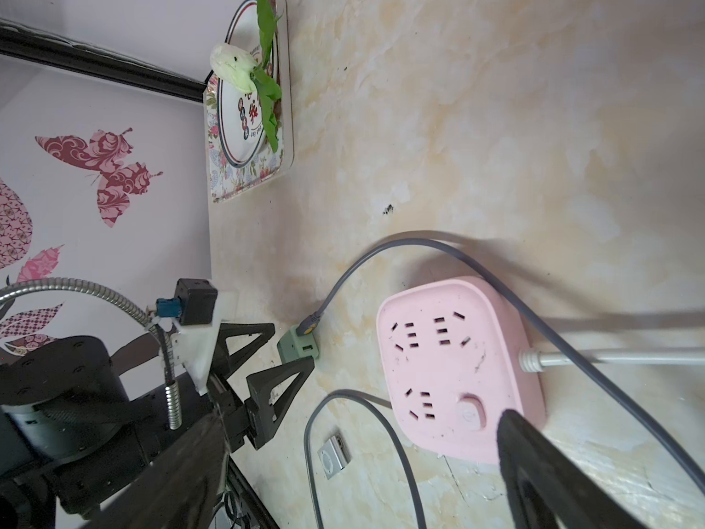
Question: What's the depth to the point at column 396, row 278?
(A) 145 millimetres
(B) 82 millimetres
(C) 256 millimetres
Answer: C

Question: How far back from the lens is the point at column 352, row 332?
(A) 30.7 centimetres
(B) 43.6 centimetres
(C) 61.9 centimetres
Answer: A

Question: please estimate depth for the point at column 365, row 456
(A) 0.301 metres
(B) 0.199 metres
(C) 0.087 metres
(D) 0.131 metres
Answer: A

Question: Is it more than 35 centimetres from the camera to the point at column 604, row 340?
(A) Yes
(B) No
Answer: B

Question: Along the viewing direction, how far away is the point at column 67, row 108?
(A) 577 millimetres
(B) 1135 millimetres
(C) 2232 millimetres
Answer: A

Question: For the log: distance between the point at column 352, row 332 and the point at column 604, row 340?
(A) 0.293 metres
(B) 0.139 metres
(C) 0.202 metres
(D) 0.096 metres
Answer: C

